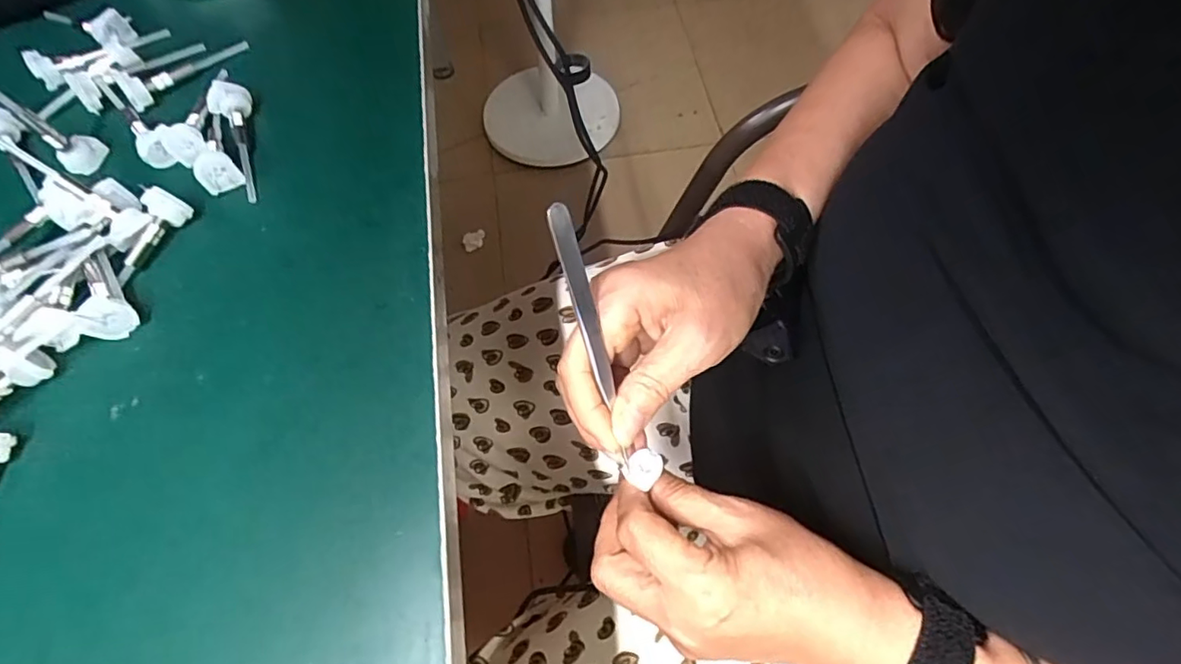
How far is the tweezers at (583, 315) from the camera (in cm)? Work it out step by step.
Edges: (555, 202), (610, 403)
Physical span across the line of sight ≈ 9.3 cm
Apparent span = √((610 - 555)² + (403 - 202)²) = 208 px
Focal length ≈ 580 px
Distance = focal length × physical span / apparent span = 580 × 9.3 / 208 = 25.9 cm
